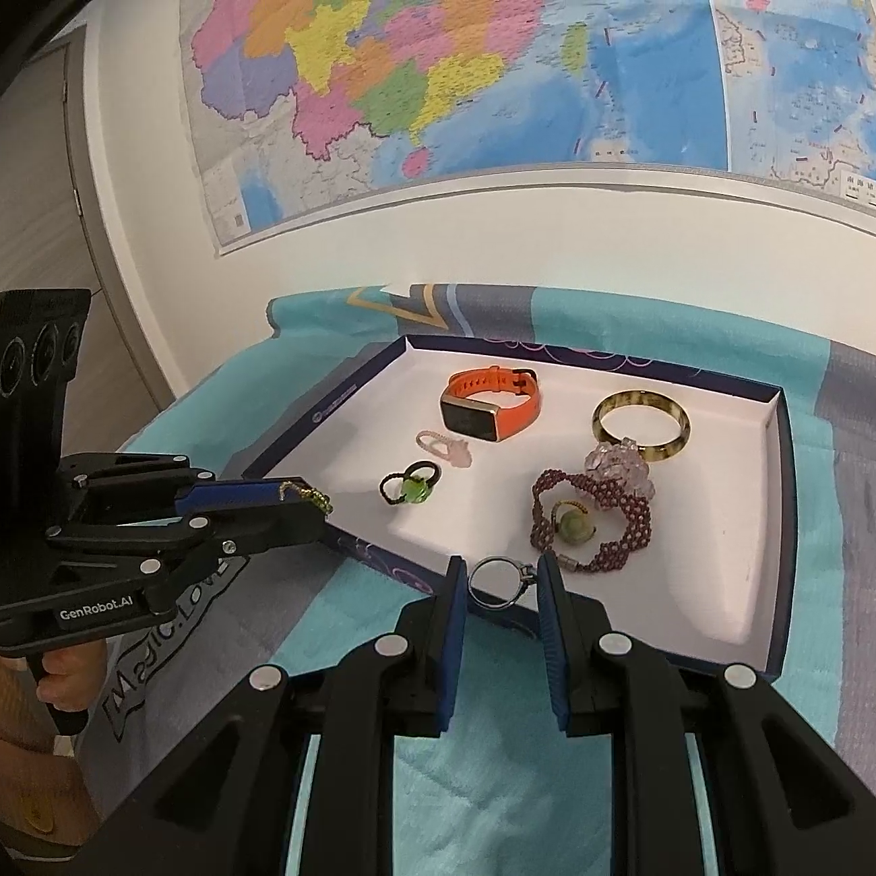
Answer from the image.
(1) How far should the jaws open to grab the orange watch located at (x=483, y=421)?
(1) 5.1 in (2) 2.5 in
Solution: (2) 2.5 in
